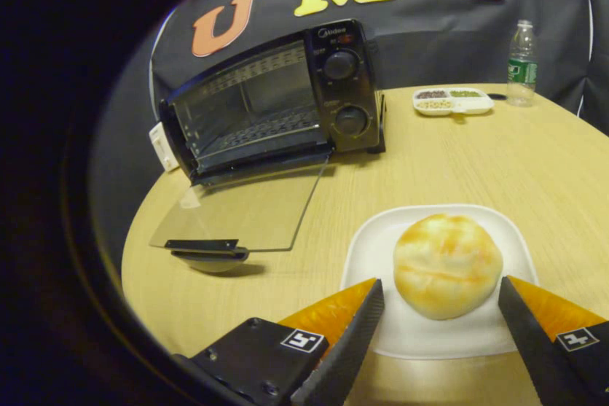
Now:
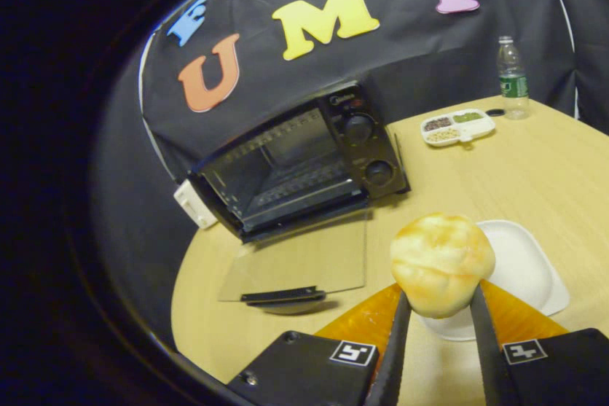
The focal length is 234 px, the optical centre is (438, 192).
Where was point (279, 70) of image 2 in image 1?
[285, 24]
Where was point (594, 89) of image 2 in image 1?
[601, 99]
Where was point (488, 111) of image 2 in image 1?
[489, 94]
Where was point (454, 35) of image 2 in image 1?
[471, 18]
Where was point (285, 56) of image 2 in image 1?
[296, 12]
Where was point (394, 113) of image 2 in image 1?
[389, 82]
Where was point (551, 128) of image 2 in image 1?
[553, 121]
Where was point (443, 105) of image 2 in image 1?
[442, 82]
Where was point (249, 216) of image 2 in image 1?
[205, 155]
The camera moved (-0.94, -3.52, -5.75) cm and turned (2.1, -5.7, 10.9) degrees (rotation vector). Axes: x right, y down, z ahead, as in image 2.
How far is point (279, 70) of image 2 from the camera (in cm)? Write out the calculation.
Match in image 1: (285, 24)
Lens distortion: too large to triangulate
Depth by eye: about 57.2 cm
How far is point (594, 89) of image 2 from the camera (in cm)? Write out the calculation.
Match in image 1: (601, 99)
Lens distortion: too large to triangulate
Depth by eye: about 68.9 cm
